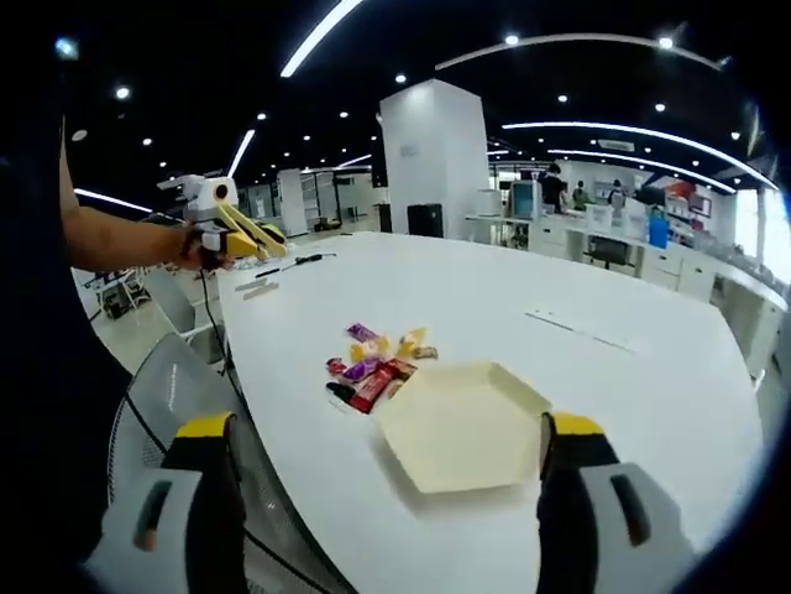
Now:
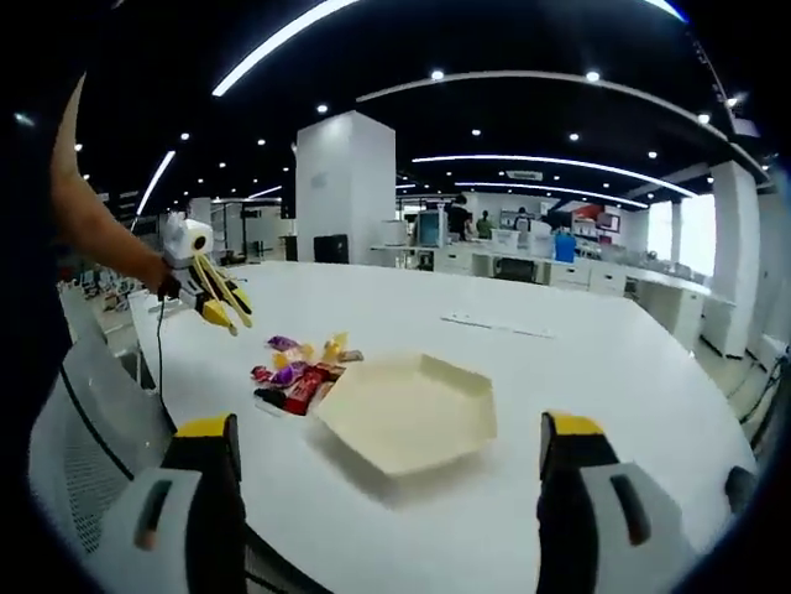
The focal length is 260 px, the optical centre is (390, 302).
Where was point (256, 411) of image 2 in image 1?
[326, 405]
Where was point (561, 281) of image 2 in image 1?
[654, 268]
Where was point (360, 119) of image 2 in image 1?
[442, 87]
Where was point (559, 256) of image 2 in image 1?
[652, 240]
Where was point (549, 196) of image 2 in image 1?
[642, 169]
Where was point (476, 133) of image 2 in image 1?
[562, 99]
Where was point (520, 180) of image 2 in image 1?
[613, 150]
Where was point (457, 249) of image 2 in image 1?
[552, 223]
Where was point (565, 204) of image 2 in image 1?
[658, 179]
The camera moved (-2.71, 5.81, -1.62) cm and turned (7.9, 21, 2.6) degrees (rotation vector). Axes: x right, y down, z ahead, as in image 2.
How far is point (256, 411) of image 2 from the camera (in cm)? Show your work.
In image 1: (326, 405)
Lens distortion: too large to triangulate
Estimated depth ≈ 29.2 cm
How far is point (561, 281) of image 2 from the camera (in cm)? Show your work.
In image 1: (654, 268)
Lens distortion: too large to triangulate
Estimated depth ≈ 198.7 cm
